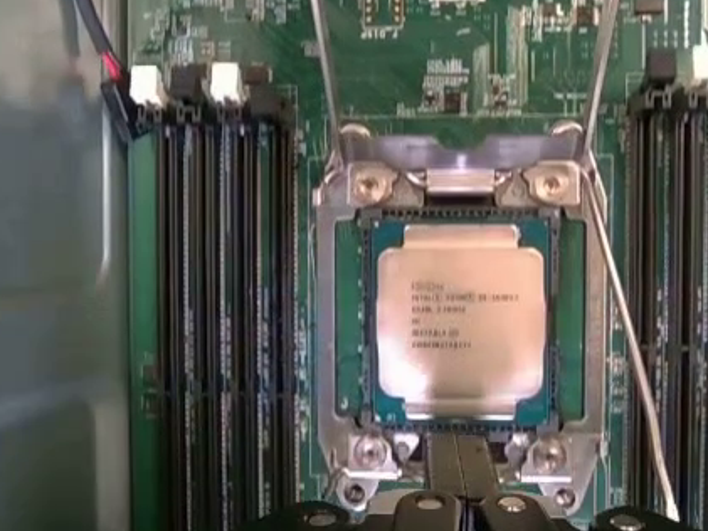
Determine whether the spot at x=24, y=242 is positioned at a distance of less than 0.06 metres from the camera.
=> No
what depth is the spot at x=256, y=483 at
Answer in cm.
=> Approximately 18.5 centimetres
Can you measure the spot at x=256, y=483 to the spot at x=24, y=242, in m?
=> Approximately 0.087 metres
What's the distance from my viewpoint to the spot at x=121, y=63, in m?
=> Approximately 0.188 metres
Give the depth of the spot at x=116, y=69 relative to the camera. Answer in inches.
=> Approximately 6.9 inches
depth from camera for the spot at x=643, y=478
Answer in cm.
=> Approximately 16.8 centimetres
